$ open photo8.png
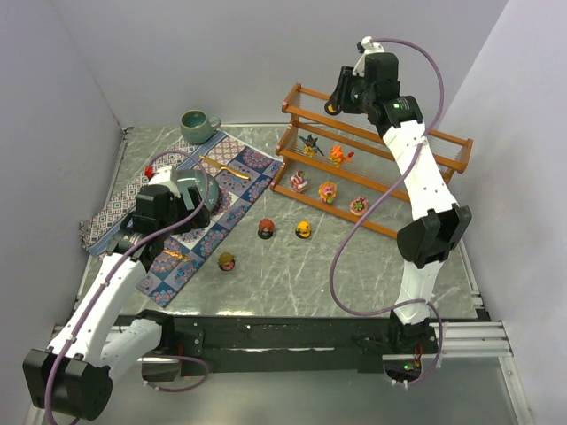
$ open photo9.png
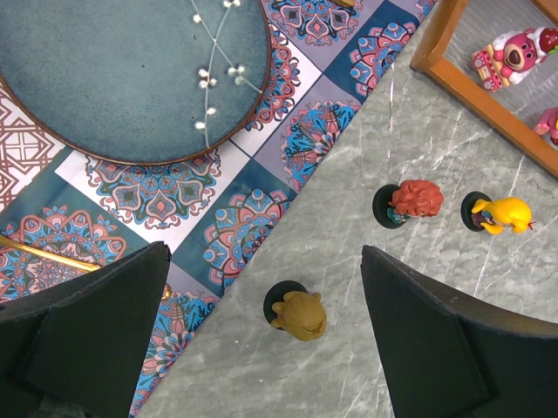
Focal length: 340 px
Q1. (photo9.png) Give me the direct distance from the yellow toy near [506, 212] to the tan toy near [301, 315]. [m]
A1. Approximately 0.237 metres

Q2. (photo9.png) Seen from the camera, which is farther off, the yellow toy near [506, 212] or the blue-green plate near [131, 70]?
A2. The yellow toy

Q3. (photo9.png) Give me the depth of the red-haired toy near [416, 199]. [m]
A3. Approximately 0.310 metres

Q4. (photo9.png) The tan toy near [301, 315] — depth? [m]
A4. Approximately 0.274 metres

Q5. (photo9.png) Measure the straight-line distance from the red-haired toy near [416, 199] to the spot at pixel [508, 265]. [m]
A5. Approximately 0.193 metres

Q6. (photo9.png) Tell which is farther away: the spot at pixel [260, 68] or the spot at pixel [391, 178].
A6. The spot at pixel [391, 178]

